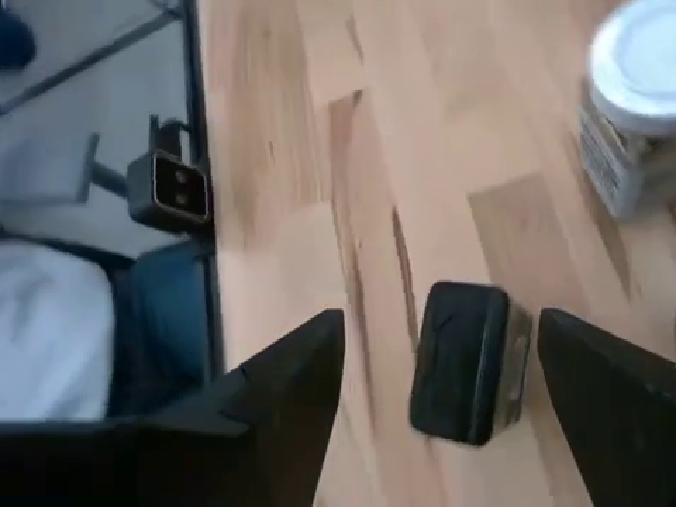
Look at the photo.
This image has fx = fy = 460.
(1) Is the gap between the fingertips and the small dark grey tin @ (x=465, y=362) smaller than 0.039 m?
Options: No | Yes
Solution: No
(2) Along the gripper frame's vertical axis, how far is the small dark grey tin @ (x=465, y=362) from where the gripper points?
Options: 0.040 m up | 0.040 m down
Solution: 0.040 m down
